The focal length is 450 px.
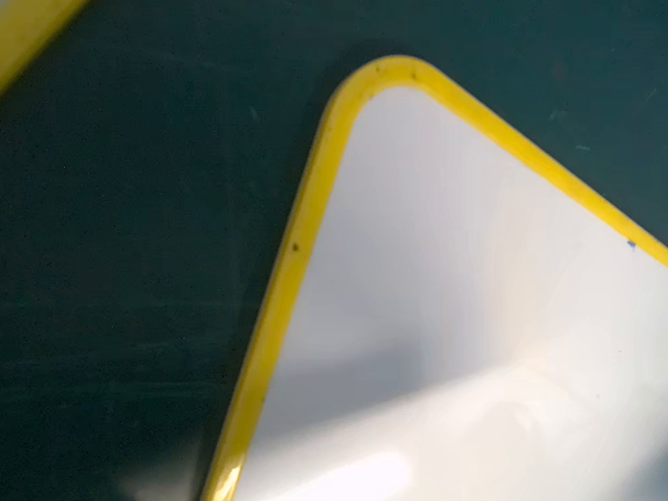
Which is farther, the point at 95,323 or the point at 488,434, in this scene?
the point at 488,434

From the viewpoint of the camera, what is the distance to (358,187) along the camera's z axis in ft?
0.34

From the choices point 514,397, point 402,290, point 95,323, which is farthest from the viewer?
point 514,397

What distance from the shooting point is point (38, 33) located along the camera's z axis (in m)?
0.08

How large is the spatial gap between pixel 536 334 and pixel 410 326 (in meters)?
0.05

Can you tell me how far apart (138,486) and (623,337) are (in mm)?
160

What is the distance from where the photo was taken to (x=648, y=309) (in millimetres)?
158

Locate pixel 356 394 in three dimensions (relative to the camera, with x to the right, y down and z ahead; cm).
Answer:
(0.6, 3.4, 11.0)

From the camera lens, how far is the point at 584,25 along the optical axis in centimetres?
12.6

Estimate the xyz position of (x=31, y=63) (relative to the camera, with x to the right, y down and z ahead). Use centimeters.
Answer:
(-4.6, -2.7, 7.9)

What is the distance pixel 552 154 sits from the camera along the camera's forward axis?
5.03 inches

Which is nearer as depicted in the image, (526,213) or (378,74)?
(378,74)

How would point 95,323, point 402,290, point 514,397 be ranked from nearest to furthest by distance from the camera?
point 95,323 < point 402,290 < point 514,397

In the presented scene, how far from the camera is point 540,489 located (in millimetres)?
144

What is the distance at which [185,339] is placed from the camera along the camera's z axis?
0.303 ft

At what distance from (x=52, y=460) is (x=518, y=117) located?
12.8 cm

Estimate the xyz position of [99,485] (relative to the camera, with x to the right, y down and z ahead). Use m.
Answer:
(-0.044, 0.043, 0.089)

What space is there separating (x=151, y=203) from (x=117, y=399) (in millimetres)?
35

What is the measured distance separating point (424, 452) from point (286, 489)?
1.58 inches

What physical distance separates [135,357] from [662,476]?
0.729 feet

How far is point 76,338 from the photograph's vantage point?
0.279 feet

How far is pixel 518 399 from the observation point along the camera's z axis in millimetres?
134

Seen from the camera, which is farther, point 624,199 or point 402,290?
point 624,199
